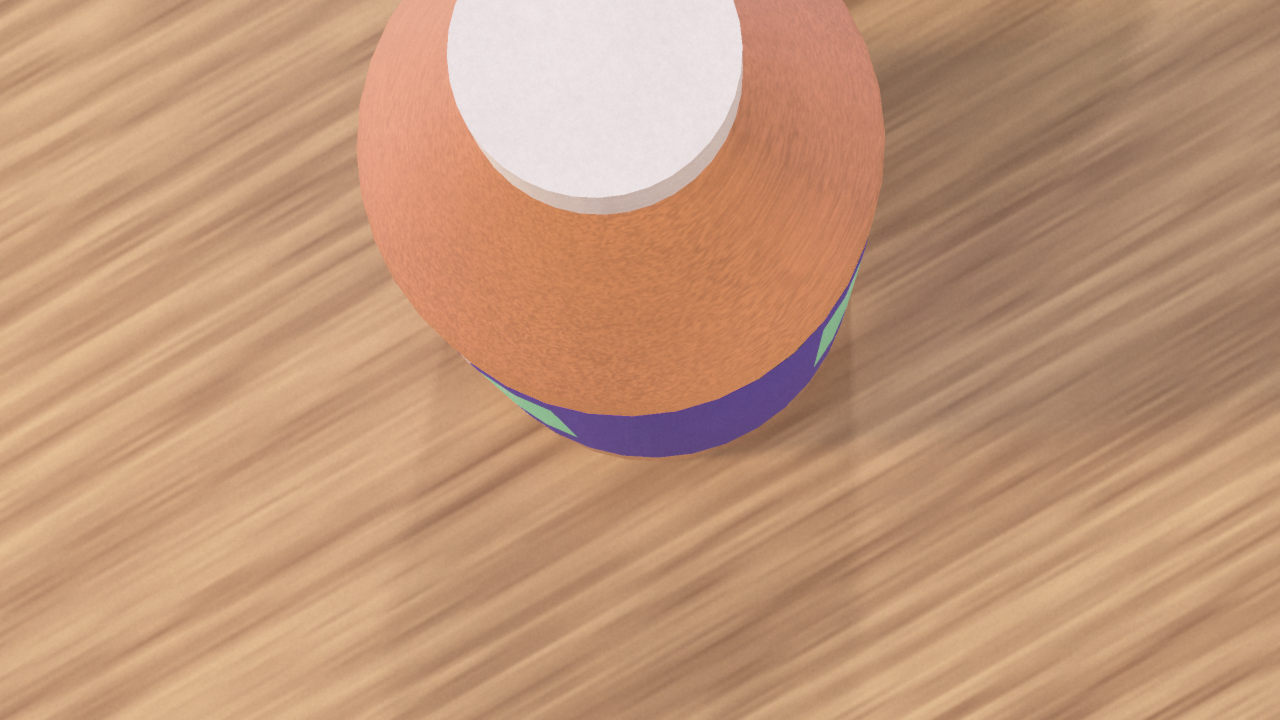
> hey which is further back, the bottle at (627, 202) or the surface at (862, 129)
the surface at (862, 129)
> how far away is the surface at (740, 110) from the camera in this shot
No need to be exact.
around 13 inches
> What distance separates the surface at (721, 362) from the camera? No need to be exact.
around 14 inches
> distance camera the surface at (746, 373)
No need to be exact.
around 14 inches
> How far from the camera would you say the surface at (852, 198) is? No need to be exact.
around 14 inches
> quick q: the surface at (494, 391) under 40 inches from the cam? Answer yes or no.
yes
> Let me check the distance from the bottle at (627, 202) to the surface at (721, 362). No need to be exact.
around 2 inches
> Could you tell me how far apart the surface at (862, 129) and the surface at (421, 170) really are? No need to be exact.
around 2 inches
